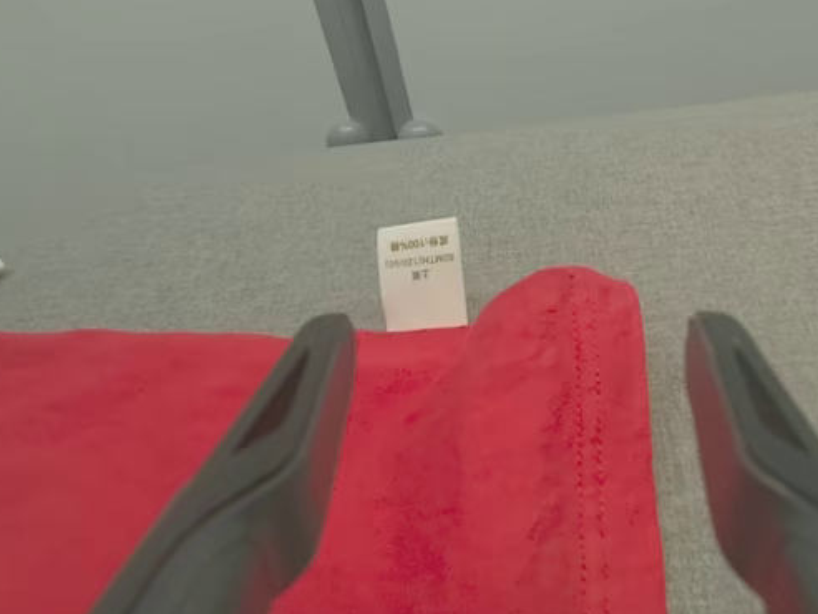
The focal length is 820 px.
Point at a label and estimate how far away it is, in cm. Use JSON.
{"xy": [418, 271], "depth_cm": 23.8}
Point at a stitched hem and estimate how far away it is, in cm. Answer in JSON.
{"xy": [589, 530], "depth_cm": 17.2}
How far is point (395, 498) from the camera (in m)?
0.190
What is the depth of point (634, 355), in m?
0.203
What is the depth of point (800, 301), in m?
0.238
